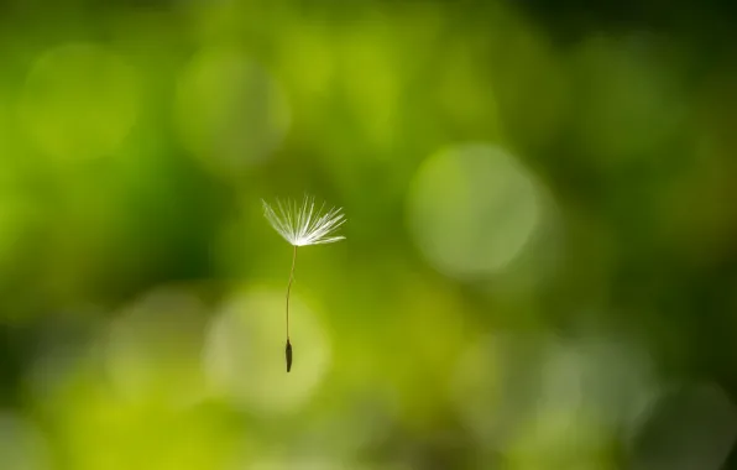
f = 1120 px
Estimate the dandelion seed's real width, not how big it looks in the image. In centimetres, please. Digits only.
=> 0.8
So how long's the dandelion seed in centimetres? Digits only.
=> 1.7
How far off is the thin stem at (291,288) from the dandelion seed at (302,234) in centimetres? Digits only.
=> 0.9
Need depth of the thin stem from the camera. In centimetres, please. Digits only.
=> 11.1
